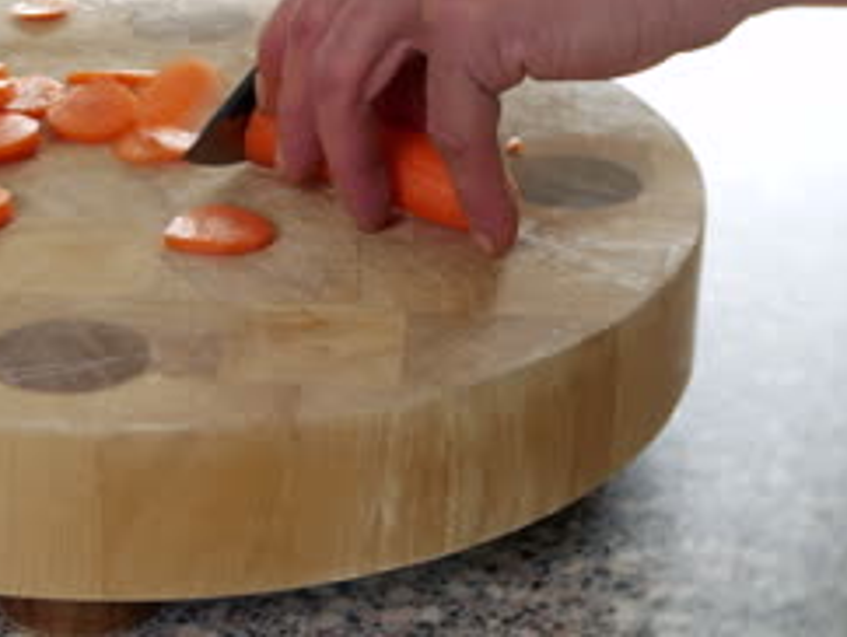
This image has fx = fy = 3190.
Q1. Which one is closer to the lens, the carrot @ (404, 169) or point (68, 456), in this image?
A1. Point (68, 456).

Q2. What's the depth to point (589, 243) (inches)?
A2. Roughly 46.0 in.

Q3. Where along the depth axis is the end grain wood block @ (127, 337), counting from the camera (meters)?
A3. Roughly 1.094 m.

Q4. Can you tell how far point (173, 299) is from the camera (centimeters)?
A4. Roughly 112.5 cm.

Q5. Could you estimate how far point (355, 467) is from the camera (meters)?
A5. Roughly 1.038 m.

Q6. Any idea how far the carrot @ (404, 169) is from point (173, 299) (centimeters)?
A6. Roughly 11.1 cm.

